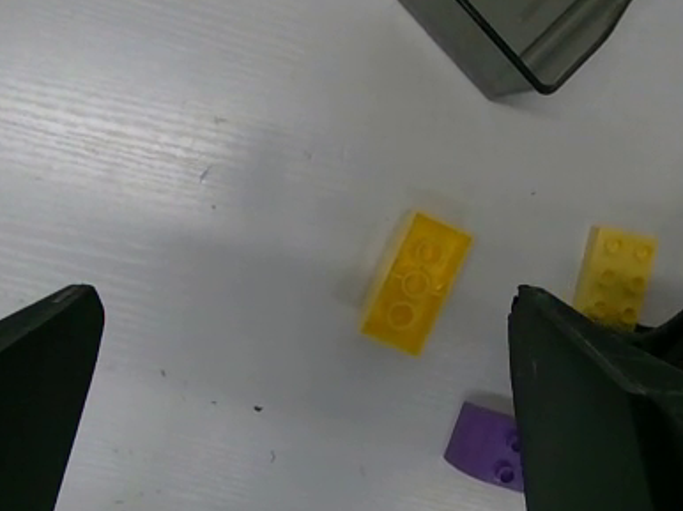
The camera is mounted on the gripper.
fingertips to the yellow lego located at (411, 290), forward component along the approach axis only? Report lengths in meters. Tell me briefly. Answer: It's 0.101 m.
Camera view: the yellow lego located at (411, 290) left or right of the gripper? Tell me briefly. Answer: Right, no doubt.
